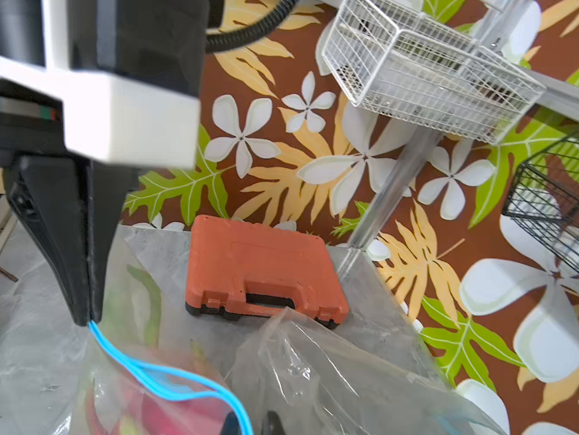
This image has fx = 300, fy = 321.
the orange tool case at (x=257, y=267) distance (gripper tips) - 40 cm.
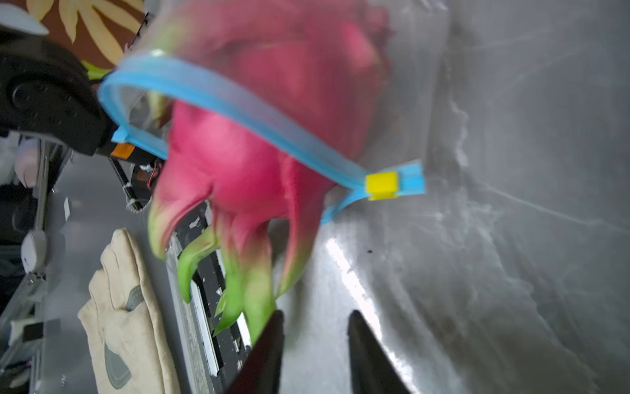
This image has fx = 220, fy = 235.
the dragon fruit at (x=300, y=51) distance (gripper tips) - 10 cm.
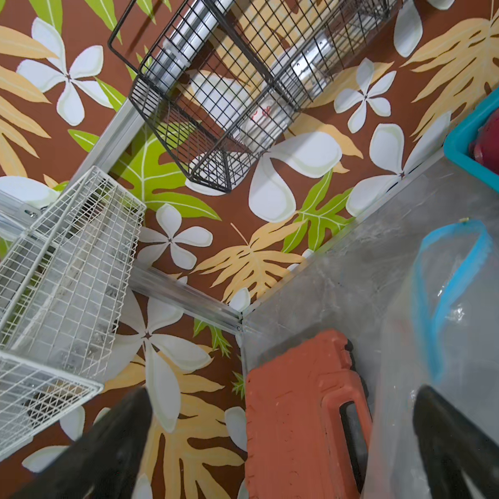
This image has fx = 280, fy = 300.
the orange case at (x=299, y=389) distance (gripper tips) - 33 cm.
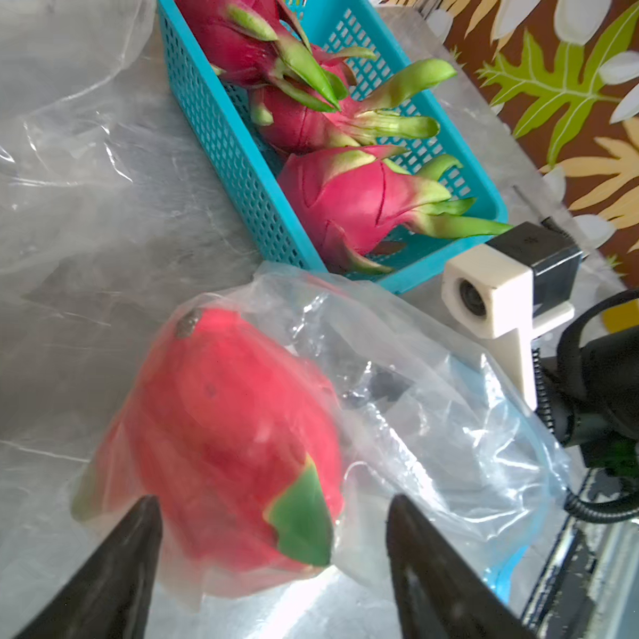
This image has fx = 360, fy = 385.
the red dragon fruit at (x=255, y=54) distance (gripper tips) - 33 cm.
